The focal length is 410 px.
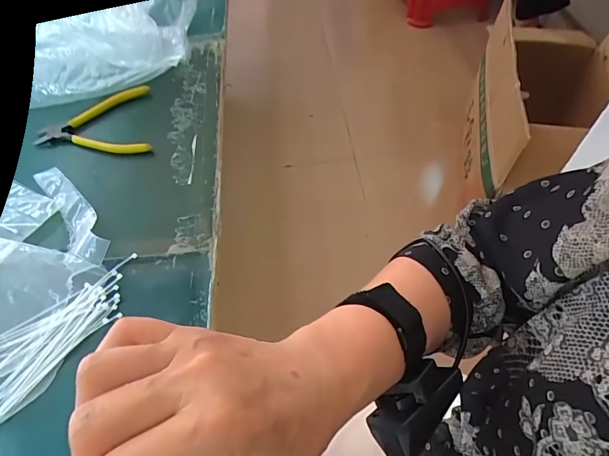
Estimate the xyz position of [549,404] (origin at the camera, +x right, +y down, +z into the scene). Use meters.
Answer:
(0.134, 0.096, 0.223)

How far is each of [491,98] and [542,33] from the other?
0.357 meters

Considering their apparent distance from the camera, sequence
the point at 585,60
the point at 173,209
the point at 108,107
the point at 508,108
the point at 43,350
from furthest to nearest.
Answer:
the point at 585,60, the point at 508,108, the point at 108,107, the point at 173,209, the point at 43,350

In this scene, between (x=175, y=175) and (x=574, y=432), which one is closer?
(x=574, y=432)

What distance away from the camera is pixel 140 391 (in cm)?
16.0

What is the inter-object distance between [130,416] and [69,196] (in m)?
0.382

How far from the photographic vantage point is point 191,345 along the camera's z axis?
18.8cm

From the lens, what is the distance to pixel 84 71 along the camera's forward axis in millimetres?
581

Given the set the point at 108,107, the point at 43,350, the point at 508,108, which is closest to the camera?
the point at 43,350

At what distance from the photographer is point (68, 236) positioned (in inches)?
17.09

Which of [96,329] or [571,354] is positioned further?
[96,329]

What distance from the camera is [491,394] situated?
1.225ft

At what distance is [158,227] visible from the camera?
44.4 cm

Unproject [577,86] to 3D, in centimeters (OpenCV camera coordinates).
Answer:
(81.0, -42.0, 121.6)

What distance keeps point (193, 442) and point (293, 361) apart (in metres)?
0.068

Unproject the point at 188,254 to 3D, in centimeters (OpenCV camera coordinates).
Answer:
(-11.8, 2.7, 41.7)

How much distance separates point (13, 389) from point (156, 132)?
323 millimetres

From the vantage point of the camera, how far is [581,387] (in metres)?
0.207

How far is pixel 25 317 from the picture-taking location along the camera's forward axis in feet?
1.231

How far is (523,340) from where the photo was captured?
11.82 inches

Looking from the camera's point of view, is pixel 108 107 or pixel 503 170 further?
pixel 503 170

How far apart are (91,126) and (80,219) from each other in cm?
15.0

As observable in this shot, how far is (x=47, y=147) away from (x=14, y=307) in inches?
9.20
